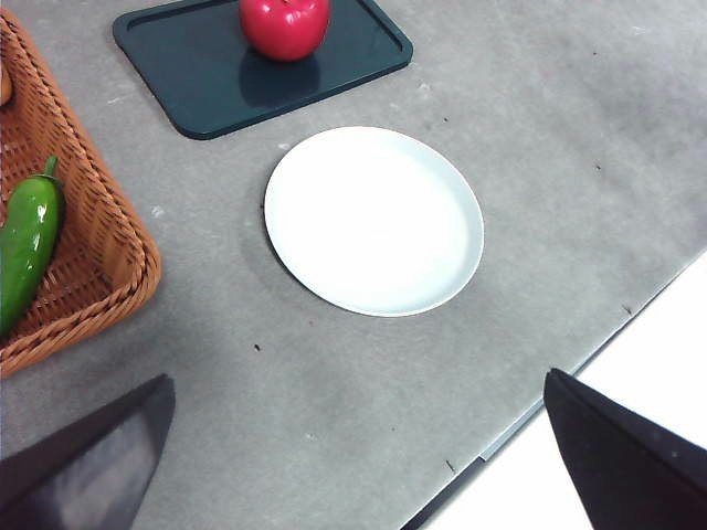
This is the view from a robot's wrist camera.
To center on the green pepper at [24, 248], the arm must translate left.
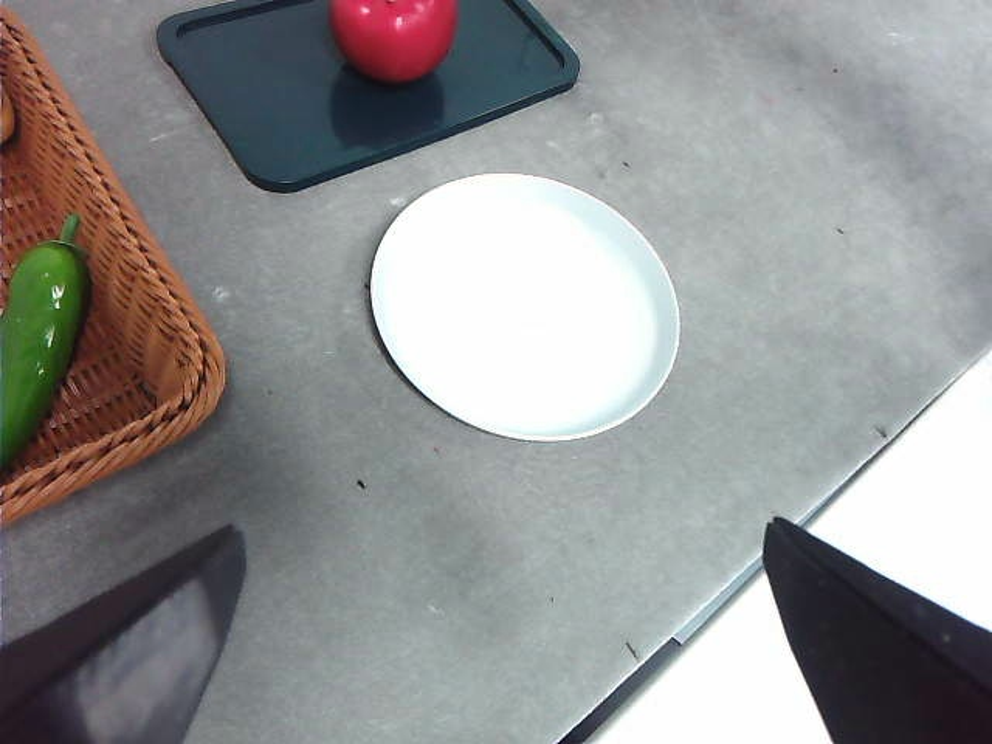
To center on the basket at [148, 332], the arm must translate left.
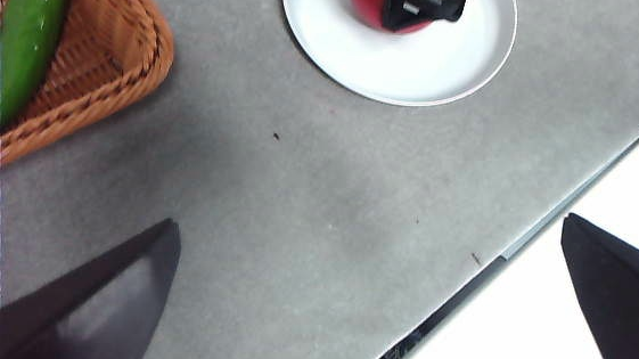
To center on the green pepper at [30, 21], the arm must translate left.
